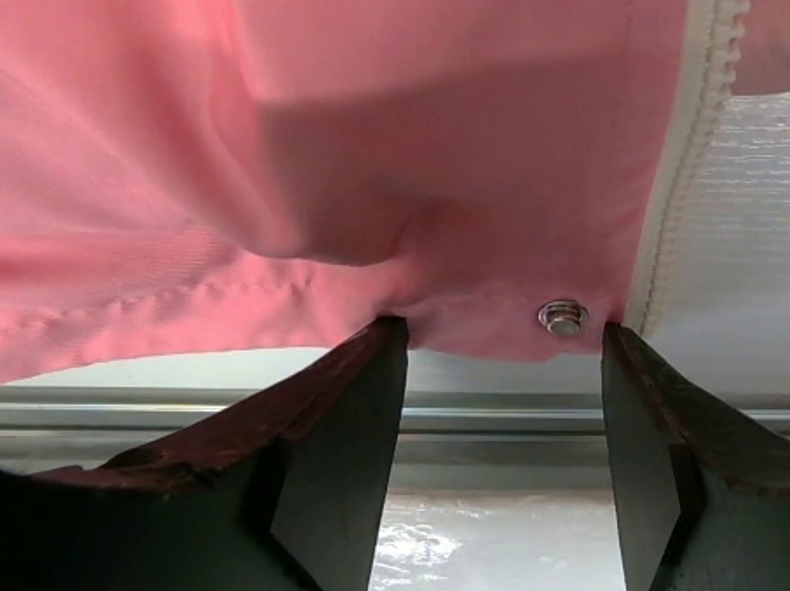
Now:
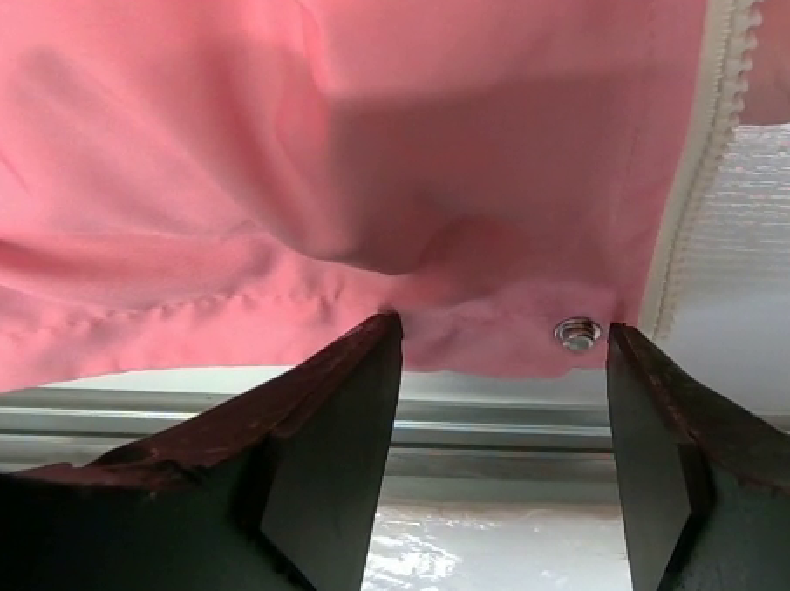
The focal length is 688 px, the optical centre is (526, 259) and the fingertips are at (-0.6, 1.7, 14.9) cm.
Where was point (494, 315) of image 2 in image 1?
[473, 299]
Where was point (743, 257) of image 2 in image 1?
[740, 236]
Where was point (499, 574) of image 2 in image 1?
[498, 559]
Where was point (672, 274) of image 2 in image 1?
[662, 256]
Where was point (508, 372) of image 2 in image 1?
[493, 355]
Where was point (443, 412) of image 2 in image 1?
[432, 398]
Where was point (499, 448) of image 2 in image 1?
[492, 433]
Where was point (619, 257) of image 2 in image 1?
[604, 240]
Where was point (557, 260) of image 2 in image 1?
[536, 245]
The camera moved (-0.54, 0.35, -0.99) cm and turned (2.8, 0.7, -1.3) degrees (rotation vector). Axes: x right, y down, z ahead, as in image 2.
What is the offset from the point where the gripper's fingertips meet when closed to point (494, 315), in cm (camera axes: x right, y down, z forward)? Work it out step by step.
Match in image 1: (473, 299)
Lens distortion: small
Corrected for the turn = (473, 299) rotated by (-2.8, -0.7, 1.3) degrees = (463, 332)
Disparity in x = 463 - 494 = -31 px
Pixels from centre = 463 - 526 = -63 px
Depth = (focal length * move right - pixels from centre * move ahead) / disparity = (688 * (-0.54) - (-63) * (-0.99)) / (-31) = (-371.52 - 62.37) / (-31) = -433.89 / (-31) = 14.0 cm
Right of the camera = (x - centre x) * depth / focal length = (494 - 526) * 14.0 / 688 = -0.7 cm
Down from the camera = (y - centre y) * depth / focal length = (315 - 259) * 14.0 / 688 = 1.1 cm
Offset = (right, down, depth) - fingertips = (-0.7, 1.1, 14.0) - (-0.6, 1.7, 14.9) = (-0.1, -0.6, -0.9) cm
Between the fingers? maybe
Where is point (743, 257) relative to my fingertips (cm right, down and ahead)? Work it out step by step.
Match in image 1: (740, 236)
Lens distortion: small
Corrected for the turn = (740, 236) rotated by (-2.8, -0.7, 1.3) degrees = (731, 274)
Disparity in y = 274 - 257 = 17 px
Pixels from centre = 274 - 259 = 15 px
Depth = (focal length * move down - pixels from centre * move ahead) / disparity = (688 * 0.35 - 15 * (-0.99)) / 17 = (240.8 - (-14.85)) / 17 = 255.65 / 17 = 15.0 cm
Right of the camera = (x - centre x) * depth / focal length = (743 - 526) * 15.0 / 688 = 4.7 cm
Down from the camera = (y - centre y) * depth / focal length = (257 - 259) * 15.0 / 688 = 0.0 cm
Offset = (right, down, depth) - fingertips = (4.7, 0.0, 15.0) - (-0.6, 1.7, 14.9) = (5.3, -1.7, 0.1) cm
Between the fingers? no
